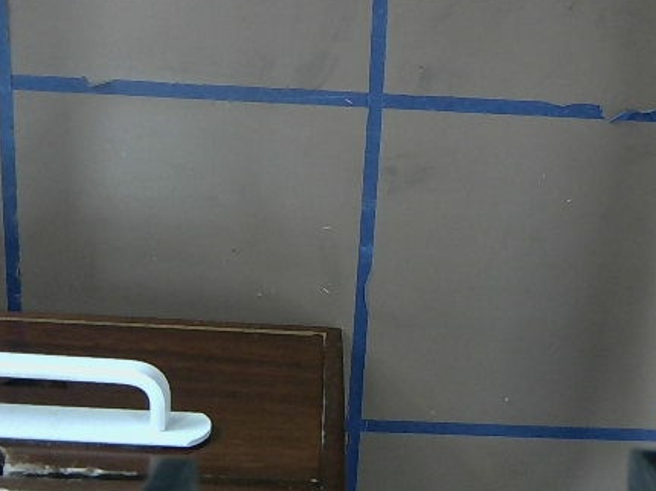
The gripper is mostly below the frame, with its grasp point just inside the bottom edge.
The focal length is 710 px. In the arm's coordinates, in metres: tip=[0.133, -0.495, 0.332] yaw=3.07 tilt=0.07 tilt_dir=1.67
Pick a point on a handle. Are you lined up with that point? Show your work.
Handle: pixel (80, 369)
Going straight down, the gripper lands at: (368, 215)
Gap right in the picture ≈ -0.145 m
Gap up in the picture ≈ -0.046 m
Picture right, in the arm's axes = (cos(yaw), sin(yaw)) = (cos(3.07), sin(3.07)) = (-0.997, 0.072)
Picture up, in the arm's axes = (-sin(yaw), cos(yaw)) = (-0.072, -0.997)
Move = gap right * picture right + gap up * picture up = -0.145 * (-0.997, 0.072) + (-0.046) * (-0.072, -0.997) = (0.148, 0.035) m
New position = tip + move = (0.133, -0.495) + (0.148, 0.035) = (0.281, -0.460) m
Length of the move = sqrt(0.148^2 + 0.035^2) = 0.152 m
Lined up (within 0.02 m)? 0.152 >= 0.02, so no
